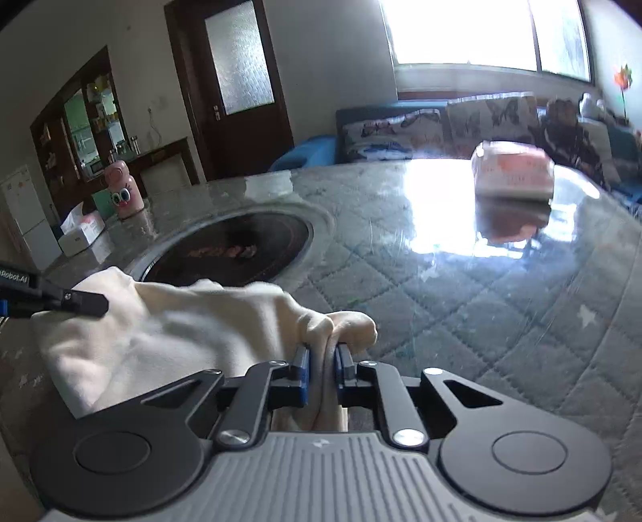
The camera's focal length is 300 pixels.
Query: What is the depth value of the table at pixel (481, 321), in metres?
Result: 0.188
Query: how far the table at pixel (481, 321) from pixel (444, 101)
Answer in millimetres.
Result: 1896
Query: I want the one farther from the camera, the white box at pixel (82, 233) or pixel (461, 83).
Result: pixel (461, 83)
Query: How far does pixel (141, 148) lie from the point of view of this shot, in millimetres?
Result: 2256
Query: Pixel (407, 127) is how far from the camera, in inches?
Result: 61.1
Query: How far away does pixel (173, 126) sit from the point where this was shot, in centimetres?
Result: 211.0
